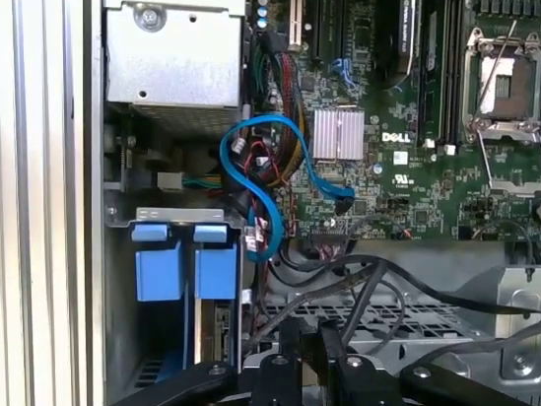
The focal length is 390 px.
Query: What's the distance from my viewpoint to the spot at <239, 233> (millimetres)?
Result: 205 mm.
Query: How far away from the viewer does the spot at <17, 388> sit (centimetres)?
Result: 34.1 cm.
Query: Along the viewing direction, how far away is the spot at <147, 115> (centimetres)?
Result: 21.8 cm.
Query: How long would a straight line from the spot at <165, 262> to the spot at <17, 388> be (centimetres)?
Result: 26.0 cm.
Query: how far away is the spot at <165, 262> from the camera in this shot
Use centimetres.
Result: 19.9 cm.
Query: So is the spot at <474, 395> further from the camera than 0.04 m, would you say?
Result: Yes.
